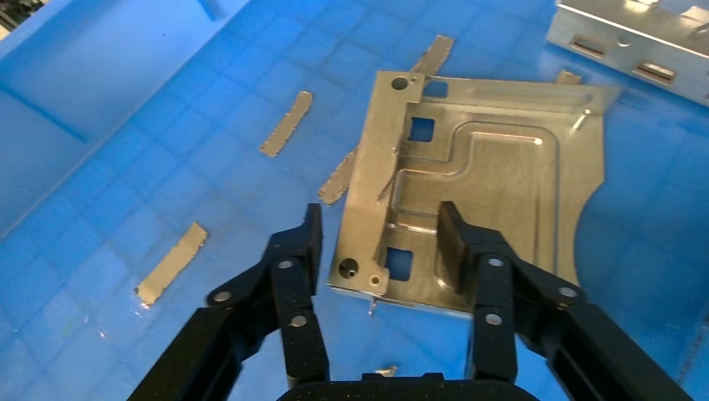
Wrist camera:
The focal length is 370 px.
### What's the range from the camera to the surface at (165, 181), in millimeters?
Approx. 203 mm

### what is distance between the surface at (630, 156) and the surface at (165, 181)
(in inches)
Approx. 9.3 in

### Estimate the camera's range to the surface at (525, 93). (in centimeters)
Approx. 17.8 cm

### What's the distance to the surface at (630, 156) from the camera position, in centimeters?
Approx. 16.5 cm

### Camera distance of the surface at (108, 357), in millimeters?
Approx. 170 mm

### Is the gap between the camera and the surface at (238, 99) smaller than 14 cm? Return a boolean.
False

